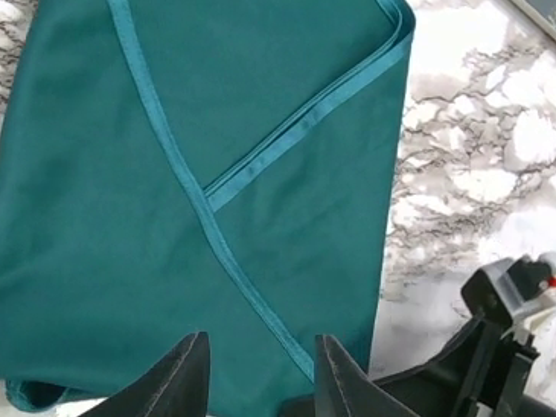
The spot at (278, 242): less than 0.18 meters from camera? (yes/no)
no

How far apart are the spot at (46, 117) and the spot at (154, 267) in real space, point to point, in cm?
roughly 8.5 centimeters

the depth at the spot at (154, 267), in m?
roughly 0.297 meters

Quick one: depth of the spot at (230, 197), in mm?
roughly 327 millimeters

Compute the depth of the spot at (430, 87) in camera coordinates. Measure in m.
roughly 0.422 meters

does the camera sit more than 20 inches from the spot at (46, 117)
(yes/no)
no

